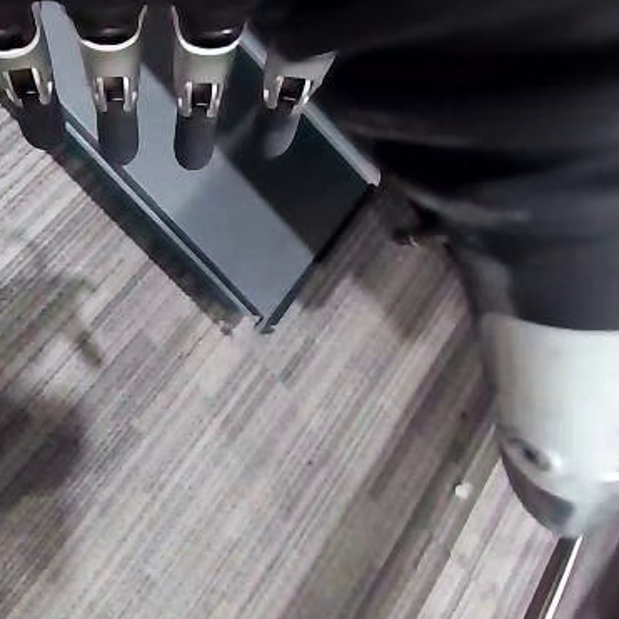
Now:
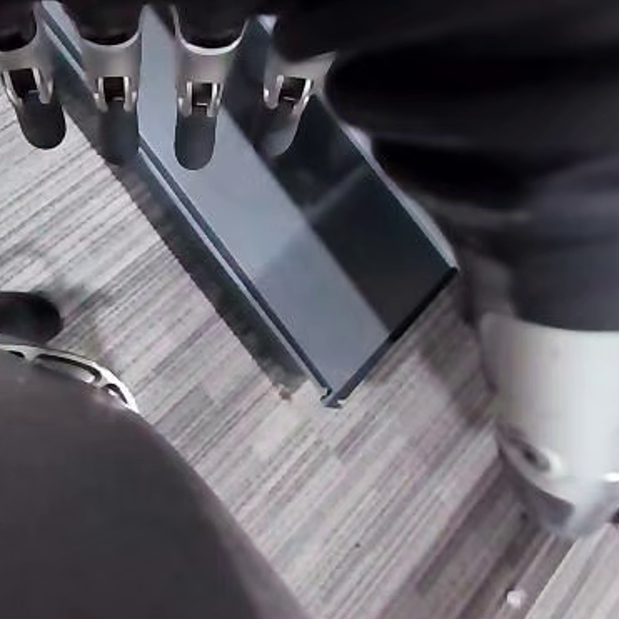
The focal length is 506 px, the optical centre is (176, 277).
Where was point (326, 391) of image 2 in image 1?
[258, 319]
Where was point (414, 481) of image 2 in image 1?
[358, 396]
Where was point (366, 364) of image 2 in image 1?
[294, 288]
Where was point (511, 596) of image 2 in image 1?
[459, 490]
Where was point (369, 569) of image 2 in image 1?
[324, 484]
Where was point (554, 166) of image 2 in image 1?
on the gripper
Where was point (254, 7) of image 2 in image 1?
on the gripper
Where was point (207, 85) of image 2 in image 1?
on the gripper
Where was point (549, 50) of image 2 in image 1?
on the gripper
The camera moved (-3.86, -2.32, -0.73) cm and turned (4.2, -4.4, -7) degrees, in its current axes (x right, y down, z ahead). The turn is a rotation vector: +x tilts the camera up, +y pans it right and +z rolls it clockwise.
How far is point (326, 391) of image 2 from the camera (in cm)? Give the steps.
Same point in image 1: (258, 319)
Lens distortion: small
Without the rotation = (258, 319) rotated by (-4.2, 4.4, 7) degrees = (291, 370)
Shift in x = 291 − 326 = -35 px
Pixels from centre = 291 − 176 = 115 px
Depth = (focal length × move right − pixels from centre × move ahead) / shift = (506 × (-3.86) − 115 × (-0.73)) / (-35) = (-1953.16 − (-83.95)) / (-35) = -1869.21 / (-35) = 53.4 cm
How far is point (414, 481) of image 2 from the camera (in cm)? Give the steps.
Same point in image 1: (358, 396)
Lens distortion: small
Without the rotation = (358, 396) rotated by (-4.2, 4.4, 7) degrees = (389, 465)
Shift in x = 389 − 414 = -25 px
Pixels from centre = 389 − 176 = 213 px
Depth = (focal length × move right − pixels from centre × move ahead) / shift = (506 × (-3.86) − 213 × (-0.73)) / (-25) = (-1953.16 − (-155.49)) / (-25) = -1797.67 / (-25) = 71.9 cm
